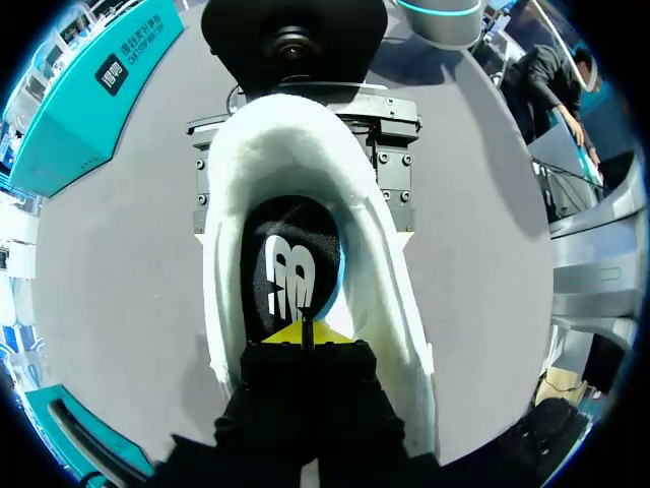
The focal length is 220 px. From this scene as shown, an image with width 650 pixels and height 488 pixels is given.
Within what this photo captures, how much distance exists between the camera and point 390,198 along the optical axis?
10.7cm

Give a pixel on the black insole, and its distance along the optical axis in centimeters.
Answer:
(295, 255), 10.7 centimeters

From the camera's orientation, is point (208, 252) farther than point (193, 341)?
No

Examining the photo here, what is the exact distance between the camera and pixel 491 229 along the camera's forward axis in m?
0.168

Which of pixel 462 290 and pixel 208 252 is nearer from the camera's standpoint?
pixel 208 252

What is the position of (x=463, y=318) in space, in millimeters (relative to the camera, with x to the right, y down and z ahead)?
(134, 69, 156)

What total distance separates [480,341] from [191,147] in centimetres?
34.5

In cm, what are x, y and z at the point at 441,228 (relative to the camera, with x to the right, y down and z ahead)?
(10.8, -1.3, 16.6)

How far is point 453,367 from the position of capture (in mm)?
149

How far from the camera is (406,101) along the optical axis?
0.288ft

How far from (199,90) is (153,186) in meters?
0.129

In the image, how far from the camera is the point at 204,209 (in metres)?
0.106

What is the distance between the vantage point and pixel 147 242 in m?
0.155

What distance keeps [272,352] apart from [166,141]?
230 millimetres

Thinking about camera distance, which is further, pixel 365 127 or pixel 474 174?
pixel 474 174

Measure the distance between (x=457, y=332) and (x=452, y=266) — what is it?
0.205 feet

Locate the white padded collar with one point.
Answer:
(306, 142)

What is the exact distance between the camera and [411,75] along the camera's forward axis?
0.192 meters

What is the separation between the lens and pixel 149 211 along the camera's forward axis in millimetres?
159
